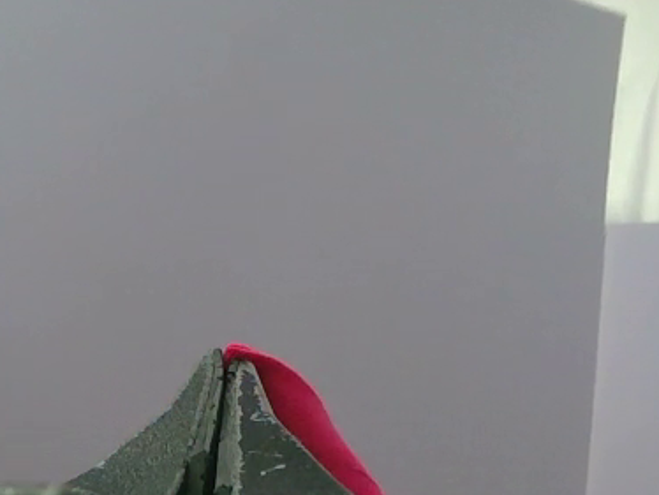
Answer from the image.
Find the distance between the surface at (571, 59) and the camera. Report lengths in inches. around 42.7 inches
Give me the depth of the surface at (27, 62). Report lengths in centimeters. around 72.9 centimeters
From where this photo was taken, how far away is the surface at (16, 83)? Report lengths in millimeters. around 723 millimeters
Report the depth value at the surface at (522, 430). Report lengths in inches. around 40.6 inches
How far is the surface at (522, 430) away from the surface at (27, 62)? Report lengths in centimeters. around 82.8 centimeters
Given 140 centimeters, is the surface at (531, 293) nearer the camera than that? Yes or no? yes
